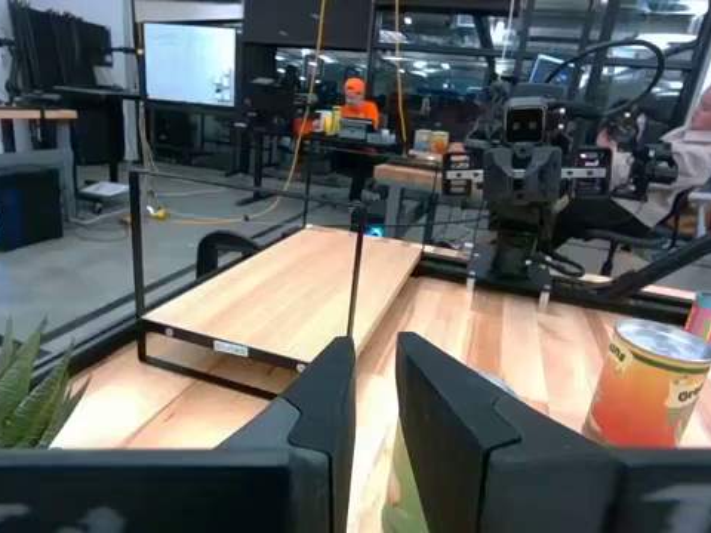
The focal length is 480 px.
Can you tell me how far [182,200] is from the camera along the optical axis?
4.315 meters

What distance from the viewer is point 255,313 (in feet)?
1.534

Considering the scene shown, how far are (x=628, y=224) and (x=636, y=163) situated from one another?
44.8 cm

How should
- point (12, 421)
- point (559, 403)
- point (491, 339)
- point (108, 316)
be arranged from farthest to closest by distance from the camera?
point (108, 316) > point (491, 339) > point (559, 403) > point (12, 421)

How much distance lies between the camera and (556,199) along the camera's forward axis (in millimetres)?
554

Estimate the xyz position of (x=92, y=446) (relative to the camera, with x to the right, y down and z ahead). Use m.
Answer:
(-0.189, 0.130, 0.331)

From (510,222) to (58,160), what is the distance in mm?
3996

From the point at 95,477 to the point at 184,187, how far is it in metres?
4.899

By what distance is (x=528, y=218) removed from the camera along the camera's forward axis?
2.303 ft

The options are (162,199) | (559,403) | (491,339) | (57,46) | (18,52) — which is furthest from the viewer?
(162,199)

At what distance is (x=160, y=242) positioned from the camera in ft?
11.179

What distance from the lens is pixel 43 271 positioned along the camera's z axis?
2.926 m

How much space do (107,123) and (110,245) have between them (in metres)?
1.191

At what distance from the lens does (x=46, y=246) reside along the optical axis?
336.9 cm

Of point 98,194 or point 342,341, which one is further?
point 98,194

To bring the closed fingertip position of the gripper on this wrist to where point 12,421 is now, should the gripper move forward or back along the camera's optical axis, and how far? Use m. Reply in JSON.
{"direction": "forward", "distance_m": 0.101}

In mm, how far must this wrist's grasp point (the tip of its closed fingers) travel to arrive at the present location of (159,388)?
355

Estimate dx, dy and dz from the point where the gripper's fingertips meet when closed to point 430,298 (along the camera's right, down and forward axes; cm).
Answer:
(10.0, 2.5, 57.1)

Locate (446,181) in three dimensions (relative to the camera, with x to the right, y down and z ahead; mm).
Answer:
(112, -106, 604)

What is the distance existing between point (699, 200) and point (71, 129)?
419.6cm

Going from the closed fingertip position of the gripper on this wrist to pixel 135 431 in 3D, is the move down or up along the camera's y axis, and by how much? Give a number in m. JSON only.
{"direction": "down", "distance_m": 0.105}

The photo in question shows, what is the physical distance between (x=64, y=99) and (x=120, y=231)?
3.601 ft

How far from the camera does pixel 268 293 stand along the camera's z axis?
1.710 feet

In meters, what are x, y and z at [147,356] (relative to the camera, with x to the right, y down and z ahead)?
(-0.199, 0.086, 0.446)

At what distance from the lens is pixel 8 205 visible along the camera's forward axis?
125.74 inches

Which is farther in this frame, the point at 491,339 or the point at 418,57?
the point at 418,57

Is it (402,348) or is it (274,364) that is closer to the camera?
(402,348)
